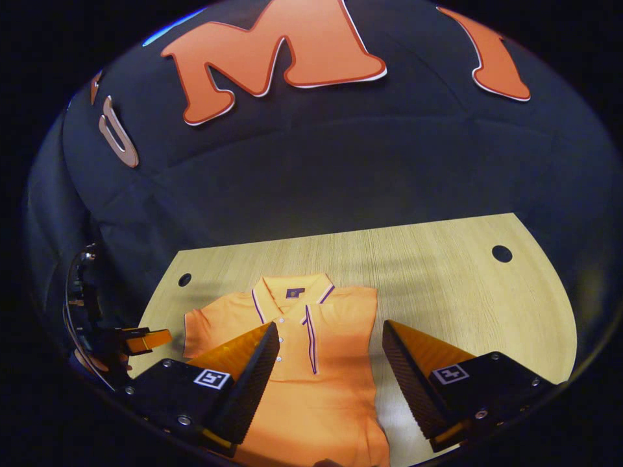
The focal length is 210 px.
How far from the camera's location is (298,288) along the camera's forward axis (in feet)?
1.330

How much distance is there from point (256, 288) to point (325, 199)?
26.0 cm

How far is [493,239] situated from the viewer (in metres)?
0.339

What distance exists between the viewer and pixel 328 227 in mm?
503

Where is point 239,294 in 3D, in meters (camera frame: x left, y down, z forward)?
(0.160, 0.152, 0.422)

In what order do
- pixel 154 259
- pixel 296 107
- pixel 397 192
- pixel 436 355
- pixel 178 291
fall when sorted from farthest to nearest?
pixel 154 259 > pixel 178 291 > pixel 397 192 > pixel 296 107 > pixel 436 355

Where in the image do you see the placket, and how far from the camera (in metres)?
(311, 340), 0.290 metres

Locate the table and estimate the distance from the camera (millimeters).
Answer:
[459, 285], 295 millimeters

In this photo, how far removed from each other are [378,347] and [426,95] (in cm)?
45.0

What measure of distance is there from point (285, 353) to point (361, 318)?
140 millimetres

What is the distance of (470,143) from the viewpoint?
0.259m

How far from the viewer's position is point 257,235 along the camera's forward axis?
0.554 m

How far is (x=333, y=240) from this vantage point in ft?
1.640

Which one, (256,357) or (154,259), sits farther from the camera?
(154,259)

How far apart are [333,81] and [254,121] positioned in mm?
149

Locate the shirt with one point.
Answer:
(322, 363)

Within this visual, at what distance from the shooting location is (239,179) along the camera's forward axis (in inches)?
15.98

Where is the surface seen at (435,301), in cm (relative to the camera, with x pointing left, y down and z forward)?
(-20.8, 13.1, 28.9)

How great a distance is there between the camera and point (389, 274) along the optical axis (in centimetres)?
37.2

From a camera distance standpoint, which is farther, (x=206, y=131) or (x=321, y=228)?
(x=321, y=228)
